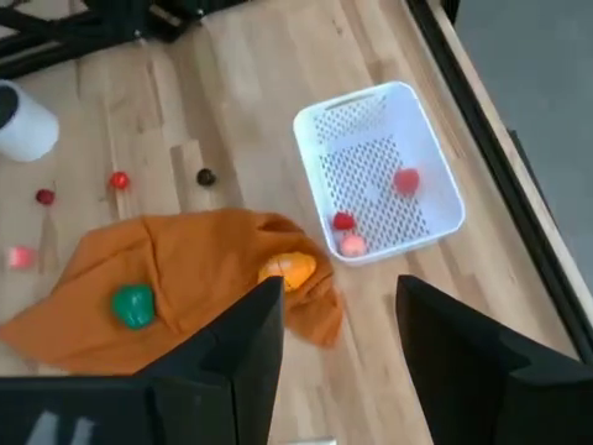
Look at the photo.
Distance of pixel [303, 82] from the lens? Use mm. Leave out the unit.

591

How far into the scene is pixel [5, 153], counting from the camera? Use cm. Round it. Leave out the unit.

59

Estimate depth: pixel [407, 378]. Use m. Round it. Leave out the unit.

0.45

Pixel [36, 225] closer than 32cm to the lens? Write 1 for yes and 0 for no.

0

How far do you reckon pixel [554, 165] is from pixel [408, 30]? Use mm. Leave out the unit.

1087

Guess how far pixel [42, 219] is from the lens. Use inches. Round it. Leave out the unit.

23

